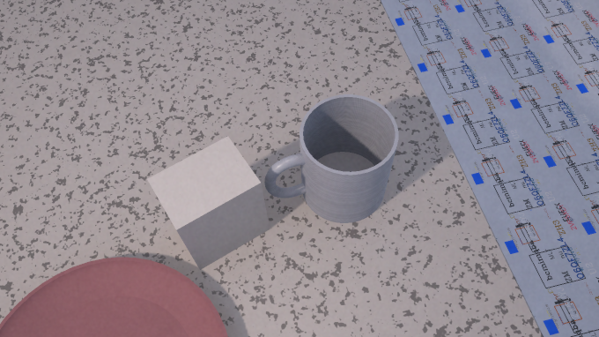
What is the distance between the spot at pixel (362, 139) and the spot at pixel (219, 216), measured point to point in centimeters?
roughly 16.8cm
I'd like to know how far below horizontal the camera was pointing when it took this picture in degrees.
roughly 58°
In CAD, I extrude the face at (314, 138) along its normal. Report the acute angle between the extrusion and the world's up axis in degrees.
roughly 90°
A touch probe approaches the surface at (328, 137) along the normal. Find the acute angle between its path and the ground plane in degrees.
roughly 0°
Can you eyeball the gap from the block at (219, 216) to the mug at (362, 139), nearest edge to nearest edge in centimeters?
roughly 1.0cm
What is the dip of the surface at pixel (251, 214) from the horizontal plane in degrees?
roughly 90°
